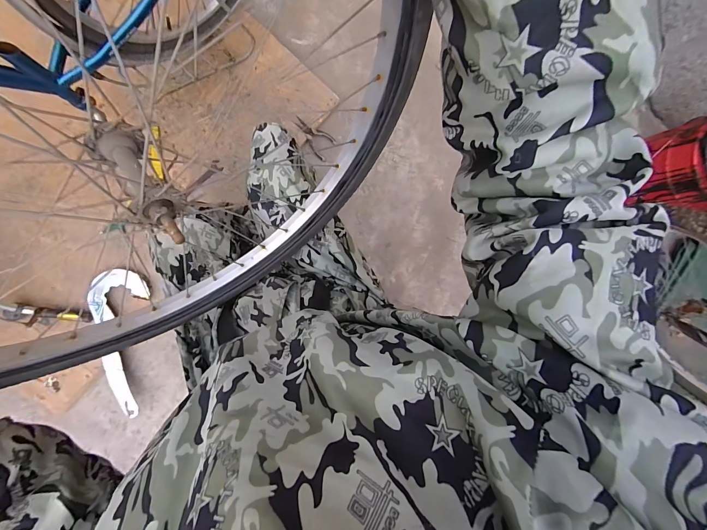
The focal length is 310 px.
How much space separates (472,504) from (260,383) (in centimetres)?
17.1

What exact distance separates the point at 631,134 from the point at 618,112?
0.244 ft

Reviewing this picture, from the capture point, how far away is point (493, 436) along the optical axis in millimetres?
169

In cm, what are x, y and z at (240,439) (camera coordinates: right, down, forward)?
(-7.1, 11.1, 19.5)

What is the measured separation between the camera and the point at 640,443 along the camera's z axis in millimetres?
159

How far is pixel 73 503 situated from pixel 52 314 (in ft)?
2.718

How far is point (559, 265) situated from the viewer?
0.195 m

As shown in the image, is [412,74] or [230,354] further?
[412,74]

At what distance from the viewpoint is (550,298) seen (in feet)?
0.636

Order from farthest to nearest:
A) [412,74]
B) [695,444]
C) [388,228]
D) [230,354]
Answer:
[388,228] → [412,74] → [230,354] → [695,444]

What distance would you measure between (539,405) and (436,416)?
62mm

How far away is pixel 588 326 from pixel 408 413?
0.122 m

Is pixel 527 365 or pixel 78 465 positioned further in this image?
pixel 78 465

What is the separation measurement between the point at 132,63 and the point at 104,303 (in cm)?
66.1

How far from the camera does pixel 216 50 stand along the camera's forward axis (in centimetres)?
92.3

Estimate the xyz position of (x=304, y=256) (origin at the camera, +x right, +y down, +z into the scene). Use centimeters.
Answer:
(-8.9, -1.5, 55.1)

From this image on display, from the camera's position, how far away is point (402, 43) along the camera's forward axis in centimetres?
29.5

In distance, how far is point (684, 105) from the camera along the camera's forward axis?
3.472 feet

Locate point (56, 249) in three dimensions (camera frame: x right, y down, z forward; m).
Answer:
(-0.863, -0.045, 0.893)

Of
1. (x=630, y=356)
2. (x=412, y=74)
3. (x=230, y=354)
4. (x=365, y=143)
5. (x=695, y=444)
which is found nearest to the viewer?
(x=695, y=444)

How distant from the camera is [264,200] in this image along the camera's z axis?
0.539m

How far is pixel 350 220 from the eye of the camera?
3.411 ft
